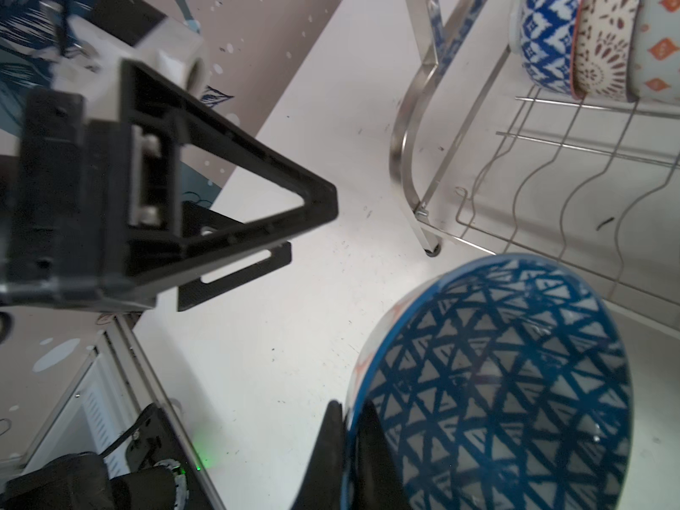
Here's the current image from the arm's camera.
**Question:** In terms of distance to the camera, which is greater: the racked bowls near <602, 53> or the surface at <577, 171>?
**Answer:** surface at <577, 171>

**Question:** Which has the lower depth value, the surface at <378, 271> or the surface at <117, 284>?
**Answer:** surface at <117, 284>

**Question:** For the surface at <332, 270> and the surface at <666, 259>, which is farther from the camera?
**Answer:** surface at <332, 270>

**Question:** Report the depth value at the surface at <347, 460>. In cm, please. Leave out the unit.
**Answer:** 7.3

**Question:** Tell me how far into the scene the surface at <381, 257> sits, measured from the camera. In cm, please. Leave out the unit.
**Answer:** 32.3

